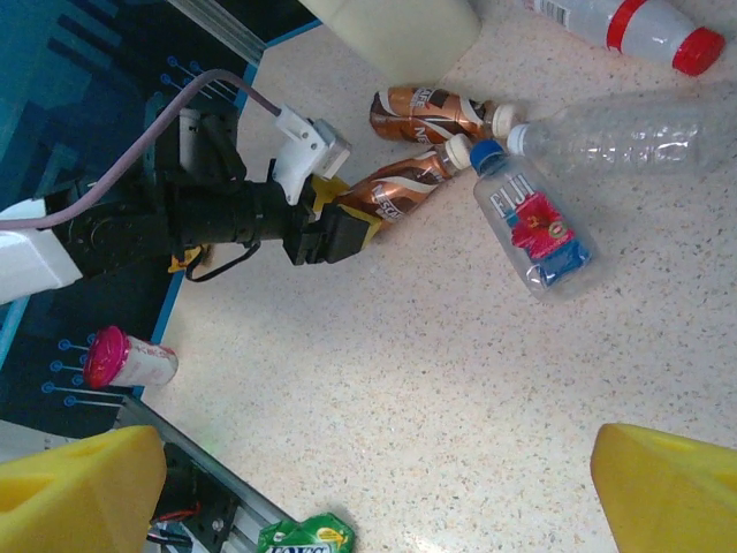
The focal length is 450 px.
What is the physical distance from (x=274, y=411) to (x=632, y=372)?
0.389 meters

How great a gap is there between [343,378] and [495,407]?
177 mm

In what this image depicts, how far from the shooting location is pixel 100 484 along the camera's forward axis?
73mm

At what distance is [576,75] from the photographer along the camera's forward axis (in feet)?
1.365

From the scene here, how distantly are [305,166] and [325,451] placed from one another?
0.291 m

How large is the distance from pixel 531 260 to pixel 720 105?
161 millimetres

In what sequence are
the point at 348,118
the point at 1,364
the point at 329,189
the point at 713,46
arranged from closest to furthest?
the point at 713,46 < the point at 329,189 < the point at 348,118 < the point at 1,364

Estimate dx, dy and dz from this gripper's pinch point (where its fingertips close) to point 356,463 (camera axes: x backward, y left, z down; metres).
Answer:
(-0.351, 0.015, 0.146)

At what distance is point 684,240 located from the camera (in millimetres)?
319

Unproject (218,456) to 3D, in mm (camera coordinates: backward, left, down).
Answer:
(-589, 200, 231)

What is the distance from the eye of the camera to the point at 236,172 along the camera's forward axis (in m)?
0.376

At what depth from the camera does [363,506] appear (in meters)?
0.425

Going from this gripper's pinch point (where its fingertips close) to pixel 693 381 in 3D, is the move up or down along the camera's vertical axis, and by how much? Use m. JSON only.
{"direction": "down", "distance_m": 0.031}

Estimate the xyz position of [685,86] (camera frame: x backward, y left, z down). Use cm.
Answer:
(-35.0, -24.8, -15.2)

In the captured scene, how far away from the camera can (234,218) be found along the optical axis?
389 mm

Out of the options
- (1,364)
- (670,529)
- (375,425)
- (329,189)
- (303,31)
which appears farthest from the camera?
(303,31)

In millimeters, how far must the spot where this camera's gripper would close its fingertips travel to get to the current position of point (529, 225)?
287

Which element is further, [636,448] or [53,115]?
[53,115]

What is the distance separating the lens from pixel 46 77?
692 mm

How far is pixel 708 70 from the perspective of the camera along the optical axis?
1.123 feet

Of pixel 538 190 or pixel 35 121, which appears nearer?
pixel 538 190

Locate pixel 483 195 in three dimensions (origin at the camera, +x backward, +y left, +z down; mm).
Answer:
(-378, -95, -72)

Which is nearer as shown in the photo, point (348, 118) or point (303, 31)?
point (348, 118)

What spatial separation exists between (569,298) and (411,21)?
1.068 ft

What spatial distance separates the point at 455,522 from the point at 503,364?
0.134 meters

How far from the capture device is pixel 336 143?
1.260 ft

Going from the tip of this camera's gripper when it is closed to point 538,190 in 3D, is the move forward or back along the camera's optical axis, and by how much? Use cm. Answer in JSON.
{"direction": "forward", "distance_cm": 25.4}
